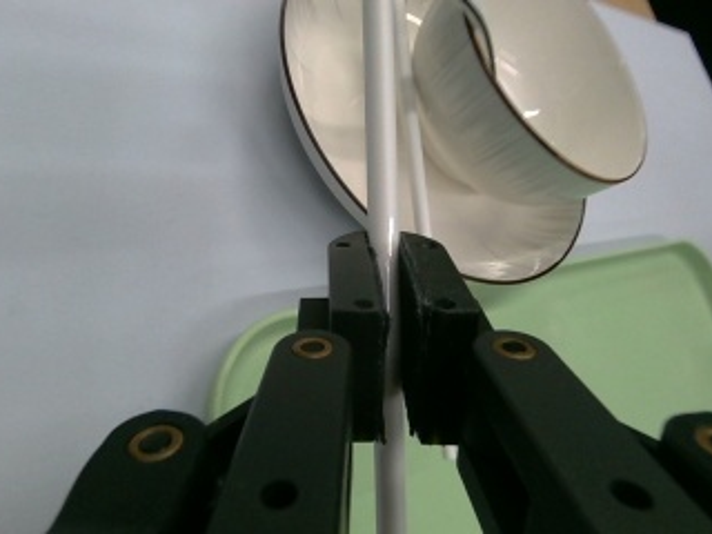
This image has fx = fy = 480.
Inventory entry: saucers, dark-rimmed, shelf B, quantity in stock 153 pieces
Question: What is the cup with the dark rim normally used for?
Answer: It is normally used for drinking beverages such as tea or coffee.

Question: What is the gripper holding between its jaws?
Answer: The gripper is holding a thin white stick.

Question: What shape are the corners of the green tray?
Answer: The corners of the green tray are rounded.

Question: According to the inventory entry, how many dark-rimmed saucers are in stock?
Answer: There are 153 pieces in stock.

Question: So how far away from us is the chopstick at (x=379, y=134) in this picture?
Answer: ~11.7 centimeters

